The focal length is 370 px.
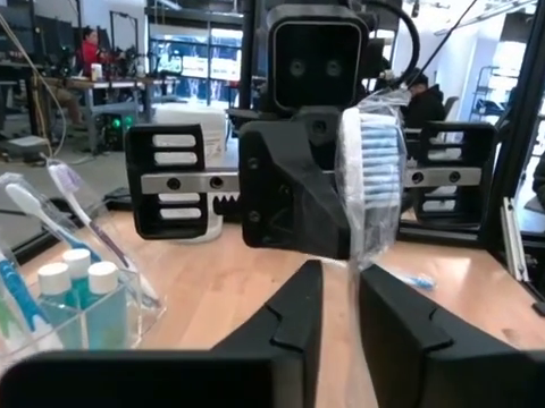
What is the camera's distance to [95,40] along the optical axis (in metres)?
4.497

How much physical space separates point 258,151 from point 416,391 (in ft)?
0.407

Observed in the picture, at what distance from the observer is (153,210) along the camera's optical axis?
0.196m

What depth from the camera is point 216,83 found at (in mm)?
4882

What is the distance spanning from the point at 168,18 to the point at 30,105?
1.951m

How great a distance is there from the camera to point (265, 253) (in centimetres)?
59.2

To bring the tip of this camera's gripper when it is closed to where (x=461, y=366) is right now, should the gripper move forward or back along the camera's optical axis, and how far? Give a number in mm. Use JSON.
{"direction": "back", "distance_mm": 63}

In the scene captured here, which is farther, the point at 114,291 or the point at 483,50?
the point at 483,50

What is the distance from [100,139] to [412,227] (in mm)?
4347

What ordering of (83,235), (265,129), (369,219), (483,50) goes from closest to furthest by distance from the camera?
(369,219)
(265,129)
(83,235)
(483,50)

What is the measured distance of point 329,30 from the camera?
181 millimetres

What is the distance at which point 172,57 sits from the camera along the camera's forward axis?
4.846m

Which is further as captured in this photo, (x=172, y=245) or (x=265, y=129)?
(x=172, y=245)

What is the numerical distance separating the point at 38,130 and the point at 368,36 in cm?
469.3

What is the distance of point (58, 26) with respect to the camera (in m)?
4.239

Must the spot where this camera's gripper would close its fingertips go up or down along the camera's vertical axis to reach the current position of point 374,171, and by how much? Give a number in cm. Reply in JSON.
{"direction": "up", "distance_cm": 3.0}

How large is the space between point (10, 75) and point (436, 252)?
467.0cm

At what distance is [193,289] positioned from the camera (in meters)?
0.481

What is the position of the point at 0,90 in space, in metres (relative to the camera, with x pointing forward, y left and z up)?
(3.958, 2.762, 1.164)

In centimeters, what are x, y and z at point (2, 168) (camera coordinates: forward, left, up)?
(369.9, 256.6, 34.1)

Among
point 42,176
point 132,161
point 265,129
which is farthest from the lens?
point 42,176

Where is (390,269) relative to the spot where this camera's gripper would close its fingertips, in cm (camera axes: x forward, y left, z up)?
(45.7, -16.7, -8.3)

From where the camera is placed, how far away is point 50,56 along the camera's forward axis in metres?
4.123

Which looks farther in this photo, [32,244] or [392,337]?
[32,244]

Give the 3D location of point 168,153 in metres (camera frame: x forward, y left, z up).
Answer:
(0.189, 0.051, 0.025)

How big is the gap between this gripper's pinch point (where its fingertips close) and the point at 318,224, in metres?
0.020

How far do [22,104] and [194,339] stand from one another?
467.1 cm
